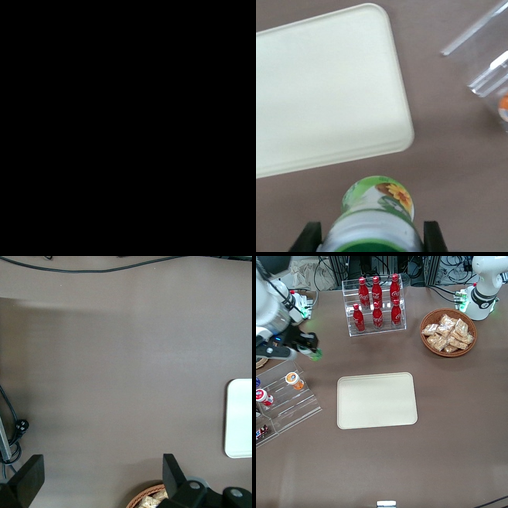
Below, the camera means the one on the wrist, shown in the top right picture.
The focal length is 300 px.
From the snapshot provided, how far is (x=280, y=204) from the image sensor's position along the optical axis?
24.76 inches

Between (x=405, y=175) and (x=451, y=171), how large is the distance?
8.9cm

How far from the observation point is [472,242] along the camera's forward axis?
1.937 feet

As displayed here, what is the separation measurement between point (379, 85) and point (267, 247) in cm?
43.8

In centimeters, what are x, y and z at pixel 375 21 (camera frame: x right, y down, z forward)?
(-1.1, -18.1, 51.7)

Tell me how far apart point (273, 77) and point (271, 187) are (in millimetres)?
226

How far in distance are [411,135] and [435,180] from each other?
0.10m

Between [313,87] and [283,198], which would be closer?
[313,87]

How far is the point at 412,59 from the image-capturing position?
52.5 centimetres

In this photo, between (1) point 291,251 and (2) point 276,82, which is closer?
(1) point 291,251

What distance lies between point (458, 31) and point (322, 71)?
0.822ft

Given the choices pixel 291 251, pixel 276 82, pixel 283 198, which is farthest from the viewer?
pixel 283 198

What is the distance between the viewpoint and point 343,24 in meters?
0.53

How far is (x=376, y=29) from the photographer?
1.707 ft

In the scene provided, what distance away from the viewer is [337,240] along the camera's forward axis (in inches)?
5.12

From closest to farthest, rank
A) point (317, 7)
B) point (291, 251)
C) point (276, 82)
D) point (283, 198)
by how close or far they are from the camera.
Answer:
point (291, 251), point (317, 7), point (276, 82), point (283, 198)

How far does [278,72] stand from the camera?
562mm

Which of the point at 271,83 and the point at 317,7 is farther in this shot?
the point at 271,83

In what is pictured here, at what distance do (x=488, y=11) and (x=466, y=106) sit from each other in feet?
0.53

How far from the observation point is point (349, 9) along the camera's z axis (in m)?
0.52

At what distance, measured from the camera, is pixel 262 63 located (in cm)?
56.3

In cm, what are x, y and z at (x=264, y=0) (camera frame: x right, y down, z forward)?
(-20.7, -22.3, 53.6)

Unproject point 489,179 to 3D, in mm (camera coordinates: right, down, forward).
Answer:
(203, 102, 555)
